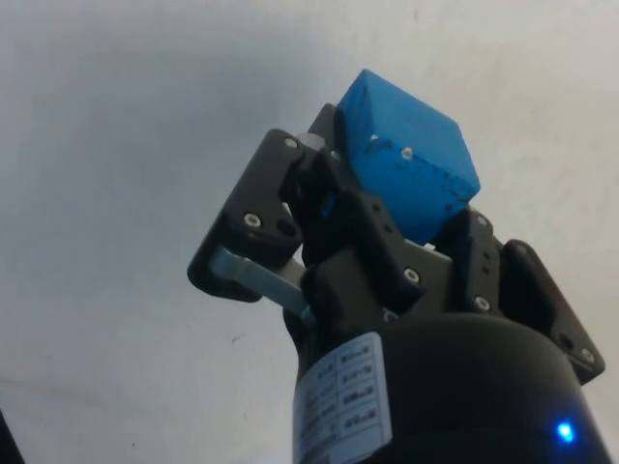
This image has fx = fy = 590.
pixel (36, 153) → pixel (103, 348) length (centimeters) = 20.8
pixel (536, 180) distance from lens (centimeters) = 42.5
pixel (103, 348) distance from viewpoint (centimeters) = 52.7
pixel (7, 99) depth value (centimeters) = 35.9
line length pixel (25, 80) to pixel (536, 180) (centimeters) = 34.3
